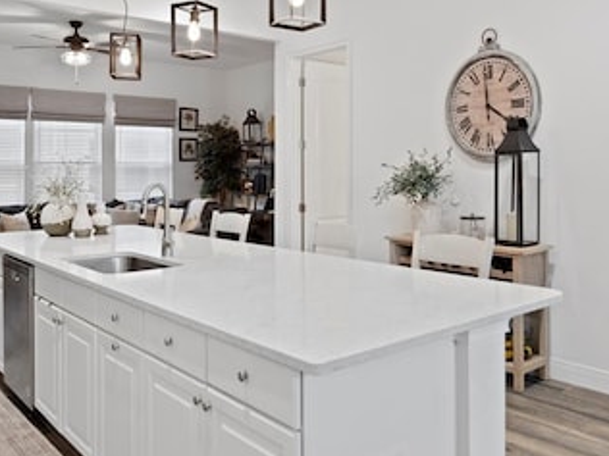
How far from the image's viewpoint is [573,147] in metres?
3.56

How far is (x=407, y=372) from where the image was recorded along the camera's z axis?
174 cm

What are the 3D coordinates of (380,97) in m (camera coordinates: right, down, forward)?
(0.59, -1.01, 4.70)

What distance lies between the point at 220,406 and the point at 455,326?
0.69 metres

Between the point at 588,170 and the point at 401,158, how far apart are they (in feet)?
4.65

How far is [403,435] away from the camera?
1736 millimetres

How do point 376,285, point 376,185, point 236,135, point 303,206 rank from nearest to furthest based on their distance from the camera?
point 376,285 → point 376,185 → point 303,206 → point 236,135

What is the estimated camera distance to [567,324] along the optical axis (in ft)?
12.1

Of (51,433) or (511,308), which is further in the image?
(51,433)

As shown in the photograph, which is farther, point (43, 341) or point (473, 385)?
point (43, 341)

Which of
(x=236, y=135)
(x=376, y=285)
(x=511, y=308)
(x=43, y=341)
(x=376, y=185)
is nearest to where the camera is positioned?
(x=511, y=308)

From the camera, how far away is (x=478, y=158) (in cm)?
403

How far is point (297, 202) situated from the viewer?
5.66 m

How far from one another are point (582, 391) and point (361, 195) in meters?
2.14

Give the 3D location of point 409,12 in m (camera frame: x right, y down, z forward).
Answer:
(0.78, -1.60, 4.46)

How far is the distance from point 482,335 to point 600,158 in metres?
2.04

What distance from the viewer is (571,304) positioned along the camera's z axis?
3656 millimetres

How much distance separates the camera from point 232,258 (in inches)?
123

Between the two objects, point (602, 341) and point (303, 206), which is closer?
point (602, 341)

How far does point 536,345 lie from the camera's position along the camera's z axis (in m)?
3.82

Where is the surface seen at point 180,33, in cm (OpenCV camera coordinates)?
(-127, -202, 644)

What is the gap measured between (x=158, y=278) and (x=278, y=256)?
0.77 metres

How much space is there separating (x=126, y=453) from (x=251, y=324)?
0.92m
